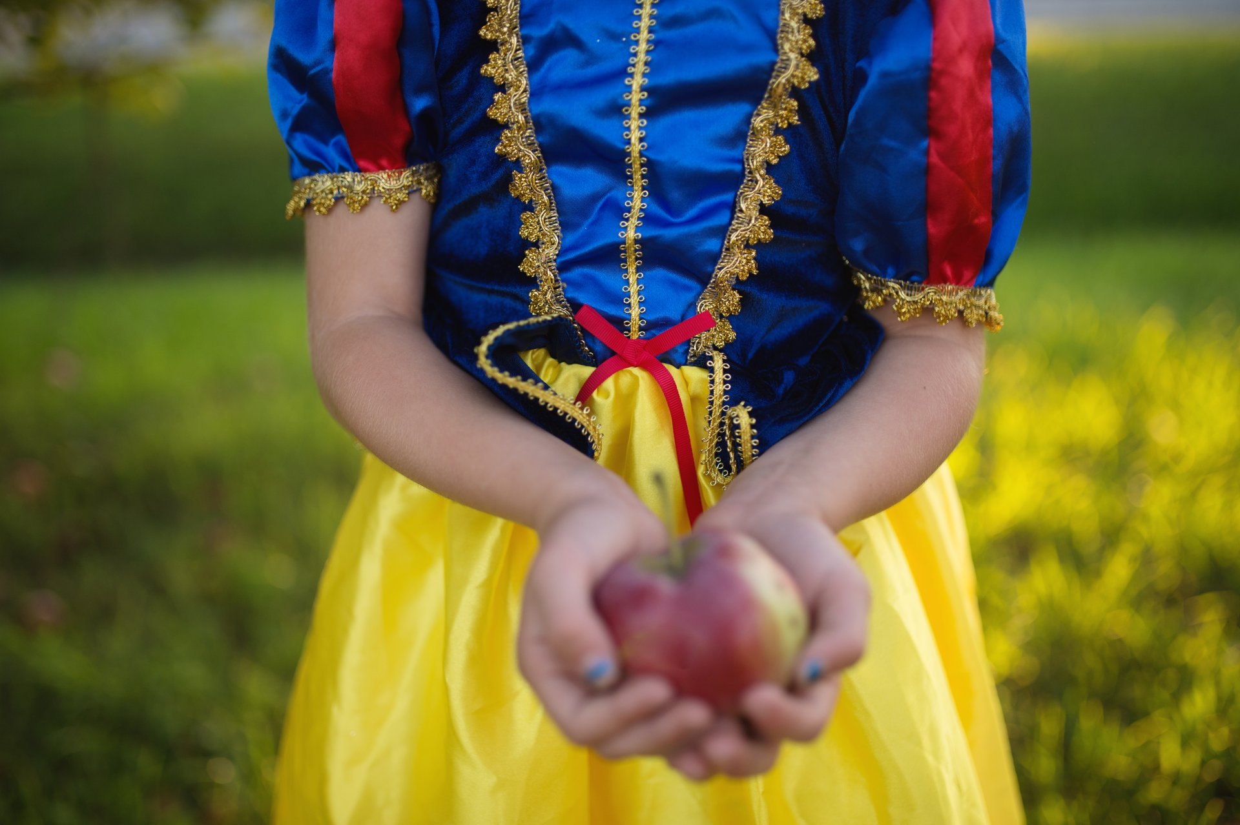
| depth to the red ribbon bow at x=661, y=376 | 544 millimeters |
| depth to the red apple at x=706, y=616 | 411 millimeters |
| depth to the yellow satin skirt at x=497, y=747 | 554 millimeters |
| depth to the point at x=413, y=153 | 558 millimeters |
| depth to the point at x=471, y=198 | 557 millimeters |
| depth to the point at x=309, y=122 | 560 millimeters |
